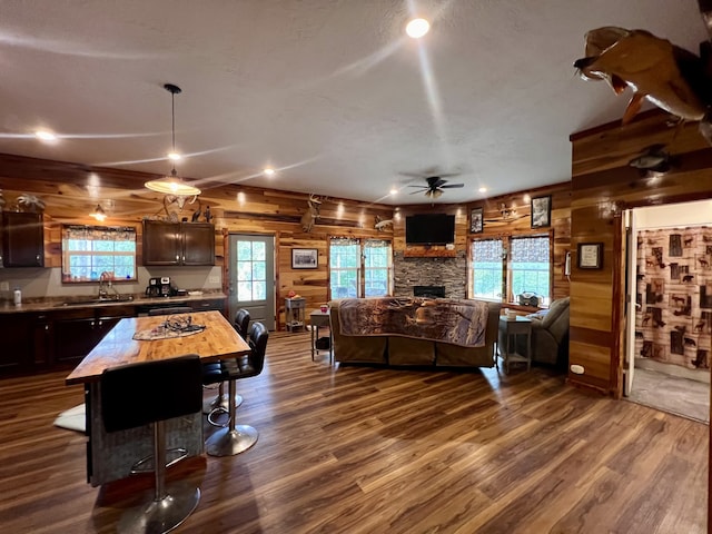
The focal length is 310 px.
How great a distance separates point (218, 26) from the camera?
6.24 ft

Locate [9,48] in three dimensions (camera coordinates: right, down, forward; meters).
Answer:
(-2.31, -1.46, 2.08)

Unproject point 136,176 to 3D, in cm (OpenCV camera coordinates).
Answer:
(-351, -145, 498)

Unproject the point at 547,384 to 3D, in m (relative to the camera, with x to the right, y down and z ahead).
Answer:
(2.24, 1.37, 3.64)

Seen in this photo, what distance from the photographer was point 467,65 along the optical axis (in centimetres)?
229

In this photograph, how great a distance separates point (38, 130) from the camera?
340 centimetres

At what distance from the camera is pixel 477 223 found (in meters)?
7.10

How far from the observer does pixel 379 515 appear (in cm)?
182

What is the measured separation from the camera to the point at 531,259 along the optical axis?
6.23 meters

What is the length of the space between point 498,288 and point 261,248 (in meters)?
5.08

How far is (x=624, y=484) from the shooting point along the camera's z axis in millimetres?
2062

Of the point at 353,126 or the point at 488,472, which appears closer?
the point at 488,472

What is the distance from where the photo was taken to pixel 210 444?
8.19 feet

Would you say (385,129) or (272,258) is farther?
(272,258)

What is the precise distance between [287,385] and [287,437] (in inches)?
42.3

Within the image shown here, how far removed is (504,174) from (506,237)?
1835mm

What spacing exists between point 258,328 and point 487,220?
588cm

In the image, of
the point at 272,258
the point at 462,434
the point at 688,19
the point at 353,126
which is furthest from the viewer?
the point at 272,258

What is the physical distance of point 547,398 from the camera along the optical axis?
3271mm

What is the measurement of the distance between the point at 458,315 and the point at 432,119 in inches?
91.4

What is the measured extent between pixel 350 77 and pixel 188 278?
442 centimetres

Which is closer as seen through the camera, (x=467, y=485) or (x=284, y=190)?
(x=467, y=485)

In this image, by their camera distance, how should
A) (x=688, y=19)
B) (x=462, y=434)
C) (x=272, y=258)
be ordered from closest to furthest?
(x=688, y=19)
(x=462, y=434)
(x=272, y=258)
